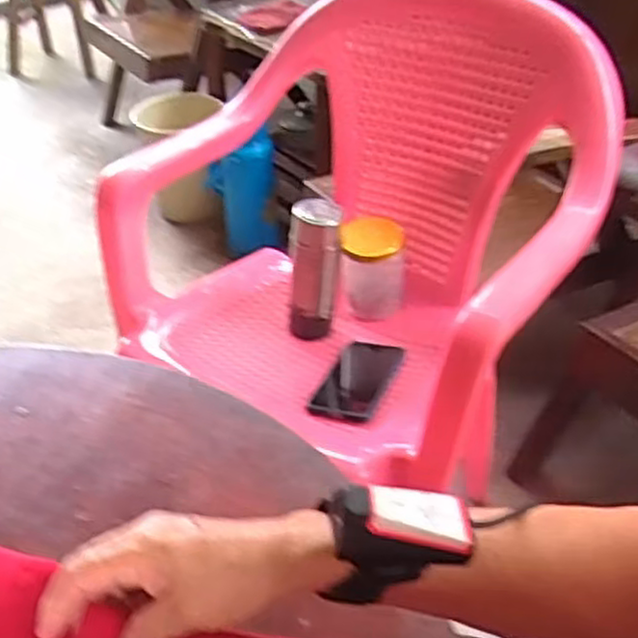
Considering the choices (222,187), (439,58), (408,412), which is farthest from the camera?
(222,187)

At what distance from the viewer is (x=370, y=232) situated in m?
0.970

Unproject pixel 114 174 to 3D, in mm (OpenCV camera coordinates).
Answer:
(-253, -177, 908)

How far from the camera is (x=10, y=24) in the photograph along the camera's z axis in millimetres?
2378

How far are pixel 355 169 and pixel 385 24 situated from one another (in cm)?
18.4

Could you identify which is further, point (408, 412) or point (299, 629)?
point (408, 412)

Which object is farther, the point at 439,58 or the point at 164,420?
the point at 439,58

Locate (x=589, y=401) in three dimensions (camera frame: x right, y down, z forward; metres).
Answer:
(0.421, 0.130, 1.175)

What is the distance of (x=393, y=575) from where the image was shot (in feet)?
1.214

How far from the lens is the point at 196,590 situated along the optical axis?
372 millimetres

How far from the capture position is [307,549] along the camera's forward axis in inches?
15.15

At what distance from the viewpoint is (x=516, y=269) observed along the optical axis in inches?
28.71

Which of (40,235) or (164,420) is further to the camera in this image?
(40,235)

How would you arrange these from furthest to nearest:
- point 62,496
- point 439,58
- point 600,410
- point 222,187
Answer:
point 222,187, point 600,410, point 439,58, point 62,496

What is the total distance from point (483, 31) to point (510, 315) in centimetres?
39.0

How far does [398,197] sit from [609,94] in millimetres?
295

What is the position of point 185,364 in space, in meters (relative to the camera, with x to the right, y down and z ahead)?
(-0.163, 0.056, 0.892)

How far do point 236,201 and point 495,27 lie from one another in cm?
88.1

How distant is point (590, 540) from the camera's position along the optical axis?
0.389m

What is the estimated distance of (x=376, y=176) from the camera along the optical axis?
1.025 meters

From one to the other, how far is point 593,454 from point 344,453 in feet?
1.901

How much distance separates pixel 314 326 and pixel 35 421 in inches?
16.66

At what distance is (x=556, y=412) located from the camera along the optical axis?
117.4 cm
